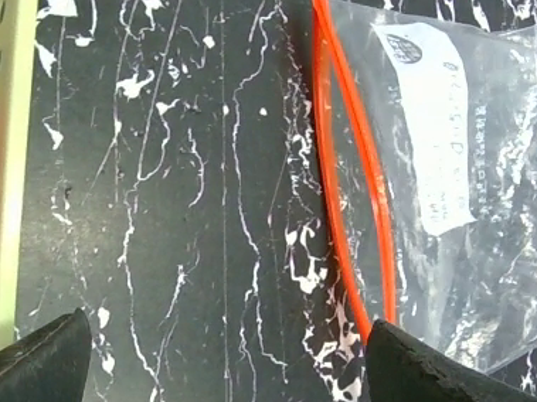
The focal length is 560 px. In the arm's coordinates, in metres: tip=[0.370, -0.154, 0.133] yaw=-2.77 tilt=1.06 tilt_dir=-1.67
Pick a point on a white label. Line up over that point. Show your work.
White label: pixel (425, 57)
Where the gripper would land: (58, 306)
Error right in the picture ≈ 0.207 m
Error up in the picture ≈ 0.147 m
Picture right, in the arm's axes = (cos(yaw), sin(yaw)) = (cos(-2.77), sin(-2.77)) = (-0.932, -0.363)
Picture up, in the arm's axes = (-sin(yaw), cos(yaw)) = (0.363, -0.932)
Move = error right × picture right + error up × picture up = 0.207 × (-0.932, -0.363) + 0.147 × (0.363, -0.932) = (-0.140, -0.212) m
Goal = tip + move = (0.370, -0.154) + (-0.140, -0.212) = (0.230, -0.366) m
Distance to move = √((-0.140)² + (-0.212)²) = 0.254 m
Lined up to begin with (within 0.02 m)? 0.254 ≥ 0.02, so no
